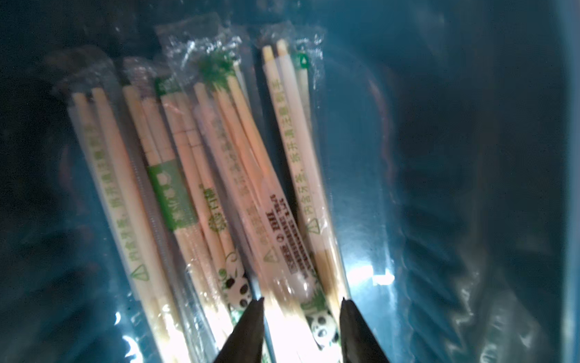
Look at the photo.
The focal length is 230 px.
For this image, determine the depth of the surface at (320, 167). Approx. 9.7 cm
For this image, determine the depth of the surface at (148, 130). Approx. 9.4 cm
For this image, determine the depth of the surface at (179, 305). Approx. 10.4 cm
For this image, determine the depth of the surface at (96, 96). Approx. 8.7 cm
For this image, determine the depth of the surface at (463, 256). Approx. 8.3 cm
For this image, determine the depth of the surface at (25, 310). Approx. 8.0 cm
